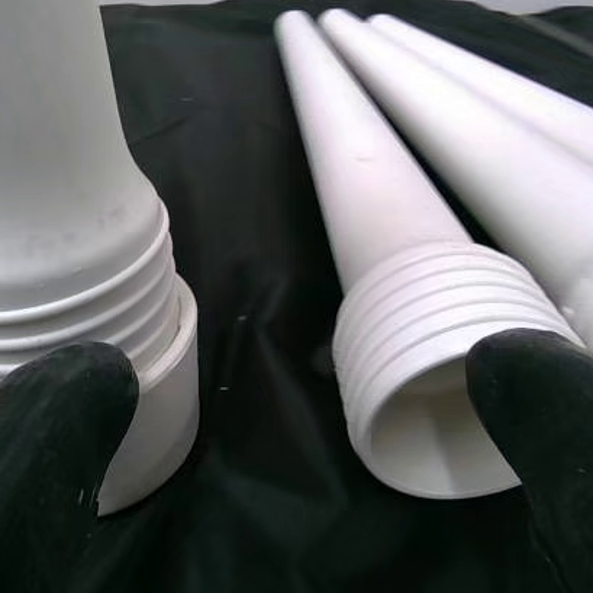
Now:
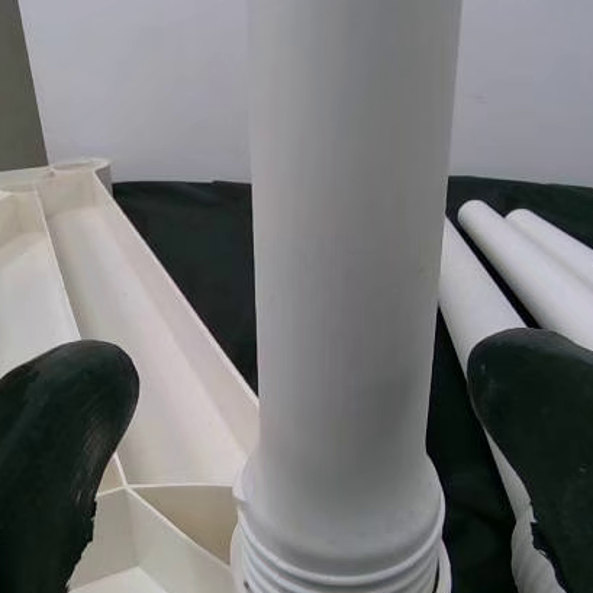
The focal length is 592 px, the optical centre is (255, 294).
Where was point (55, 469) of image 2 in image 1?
on the gripper
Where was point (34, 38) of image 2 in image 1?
out of view
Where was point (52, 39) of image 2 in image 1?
out of view
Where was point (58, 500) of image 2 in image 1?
on the gripper
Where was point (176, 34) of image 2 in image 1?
out of view
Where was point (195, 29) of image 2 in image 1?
out of view
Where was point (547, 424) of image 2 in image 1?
on the gripper
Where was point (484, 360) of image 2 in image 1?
on the gripper
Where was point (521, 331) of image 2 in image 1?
on the gripper
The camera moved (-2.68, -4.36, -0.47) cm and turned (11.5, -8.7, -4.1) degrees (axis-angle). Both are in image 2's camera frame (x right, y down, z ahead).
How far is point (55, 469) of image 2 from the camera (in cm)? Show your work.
Match in image 1: it moves with the camera, so can't triangulate
Estimated depth ≈ 7.0 cm
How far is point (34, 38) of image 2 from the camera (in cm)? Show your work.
Match in image 1: out of view, so can't triangulate
Estimated depth ≈ 54.6 cm
